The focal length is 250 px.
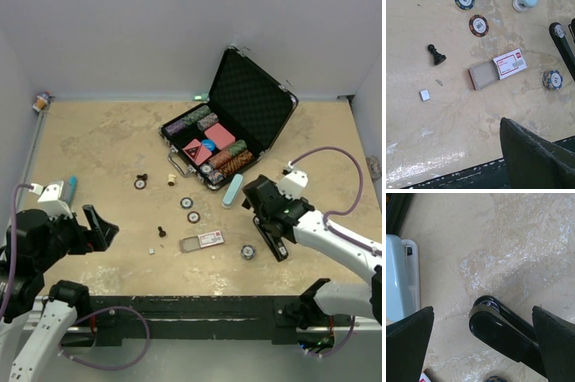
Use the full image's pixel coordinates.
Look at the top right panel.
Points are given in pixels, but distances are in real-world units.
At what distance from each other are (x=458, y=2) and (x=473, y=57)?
0.10 m

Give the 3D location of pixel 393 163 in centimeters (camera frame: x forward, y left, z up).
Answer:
(33.9, 12.1, -9.6)

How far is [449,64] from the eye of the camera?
40.2cm

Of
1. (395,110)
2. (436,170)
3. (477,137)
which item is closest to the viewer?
(395,110)

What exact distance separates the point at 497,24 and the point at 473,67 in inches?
4.06

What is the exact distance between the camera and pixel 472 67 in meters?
0.42

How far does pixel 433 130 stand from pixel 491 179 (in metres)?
0.13

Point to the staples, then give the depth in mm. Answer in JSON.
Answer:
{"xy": [424, 94], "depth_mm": 369}

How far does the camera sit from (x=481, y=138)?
42.6 centimetres

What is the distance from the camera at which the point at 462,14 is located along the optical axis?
42.2cm

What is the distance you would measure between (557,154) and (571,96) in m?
0.49

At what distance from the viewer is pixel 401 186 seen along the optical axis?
344mm

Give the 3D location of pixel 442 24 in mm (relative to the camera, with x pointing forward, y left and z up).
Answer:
(398, 62, 114)

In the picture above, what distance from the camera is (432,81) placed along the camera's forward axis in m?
0.38

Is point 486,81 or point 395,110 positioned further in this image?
point 486,81

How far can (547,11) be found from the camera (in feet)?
1.78

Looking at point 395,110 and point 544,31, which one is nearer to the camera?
point 395,110

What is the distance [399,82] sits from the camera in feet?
1.15
